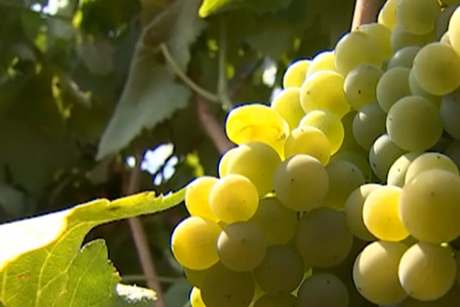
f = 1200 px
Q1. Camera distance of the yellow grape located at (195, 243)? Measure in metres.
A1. 0.325 metres

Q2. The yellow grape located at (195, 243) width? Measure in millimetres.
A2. 14 millimetres

